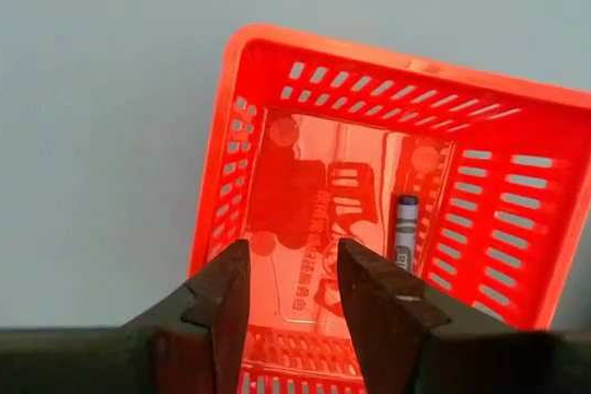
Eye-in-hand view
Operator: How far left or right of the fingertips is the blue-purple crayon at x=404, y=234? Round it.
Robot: Right: 2 inches
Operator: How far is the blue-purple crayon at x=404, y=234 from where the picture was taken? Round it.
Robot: ~6 inches
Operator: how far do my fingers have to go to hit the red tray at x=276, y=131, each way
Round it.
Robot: Left: 0 inches / up: 1 inch / forward: 2 inches
